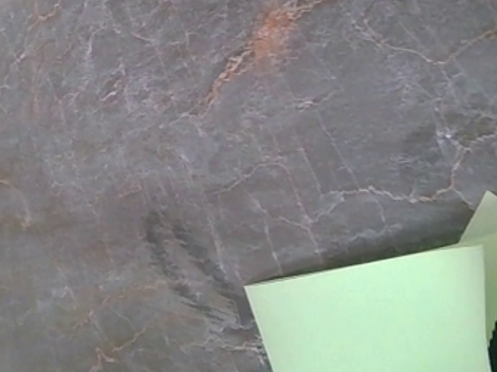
I'm trying to aim at the paper at column 378, row 349 — tell me the sideways and up/down shift. Round it.

Right 3 cm, down 3 cm.

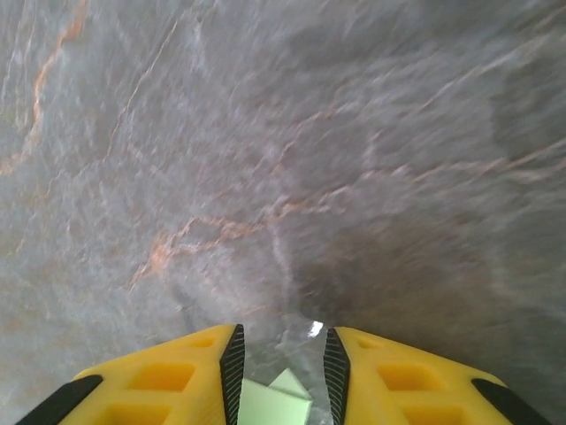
I'm trying to aim at the paper at column 281, row 403 — tell me the sideways and up/down shift. Round it.

Left 0 cm, down 3 cm.

